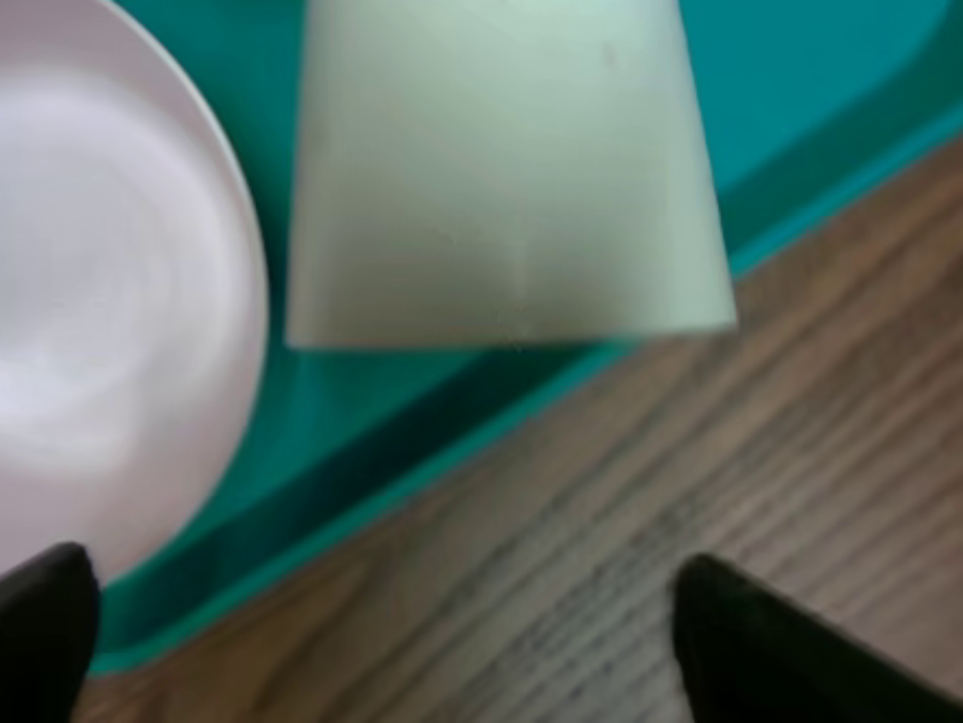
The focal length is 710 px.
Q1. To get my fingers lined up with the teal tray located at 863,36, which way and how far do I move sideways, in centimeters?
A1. 10.6 cm right.

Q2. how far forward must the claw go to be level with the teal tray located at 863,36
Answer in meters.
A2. Approx. 0.098 m.

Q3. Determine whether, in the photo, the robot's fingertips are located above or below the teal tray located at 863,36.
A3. Below.

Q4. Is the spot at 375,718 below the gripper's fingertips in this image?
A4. Yes.

